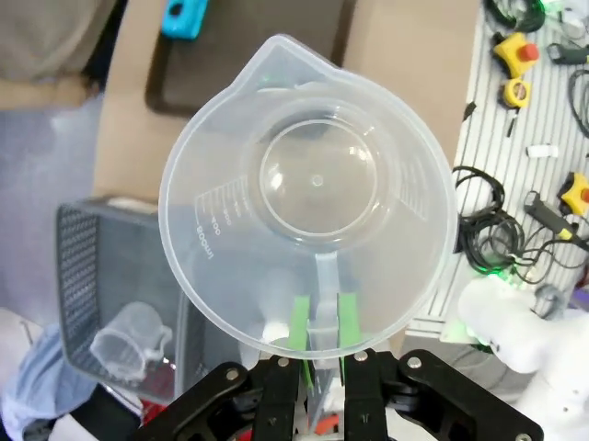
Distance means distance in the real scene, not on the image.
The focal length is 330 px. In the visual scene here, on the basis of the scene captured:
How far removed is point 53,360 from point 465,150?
166.5cm

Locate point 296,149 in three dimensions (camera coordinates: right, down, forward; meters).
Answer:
(0.000, -0.043, 0.184)

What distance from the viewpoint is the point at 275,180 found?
18.9 cm

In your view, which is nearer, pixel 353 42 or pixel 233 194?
pixel 233 194

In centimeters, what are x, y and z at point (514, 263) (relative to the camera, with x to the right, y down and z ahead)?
(48.2, 8.3, 62.7)

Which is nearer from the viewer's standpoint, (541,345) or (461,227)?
(541,345)

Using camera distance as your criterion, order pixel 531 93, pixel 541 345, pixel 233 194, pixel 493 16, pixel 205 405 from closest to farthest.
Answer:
pixel 205 405
pixel 233 194
pixel 541 345
pixel 493 16
pixel 531 93

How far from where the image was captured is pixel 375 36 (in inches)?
18.02

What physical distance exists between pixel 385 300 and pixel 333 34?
0.465 metres

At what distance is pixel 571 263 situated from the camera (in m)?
0.681

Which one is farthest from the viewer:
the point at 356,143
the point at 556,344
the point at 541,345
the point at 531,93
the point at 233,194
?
the point at 531,93

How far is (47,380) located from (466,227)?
1578 mm

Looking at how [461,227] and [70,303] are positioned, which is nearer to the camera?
[70,303]

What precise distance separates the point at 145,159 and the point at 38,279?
177.0cm

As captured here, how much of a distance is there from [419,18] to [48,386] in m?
1.681

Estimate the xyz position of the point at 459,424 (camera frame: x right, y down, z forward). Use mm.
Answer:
(45, 55, 74)

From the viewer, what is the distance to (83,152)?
1.417 meters

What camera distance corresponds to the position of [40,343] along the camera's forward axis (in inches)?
44.07

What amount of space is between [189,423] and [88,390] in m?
1.641

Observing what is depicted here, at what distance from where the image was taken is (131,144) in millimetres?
499

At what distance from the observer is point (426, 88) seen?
0.476 meters

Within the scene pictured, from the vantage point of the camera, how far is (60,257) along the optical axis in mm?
424

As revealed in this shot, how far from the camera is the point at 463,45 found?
1.492ft
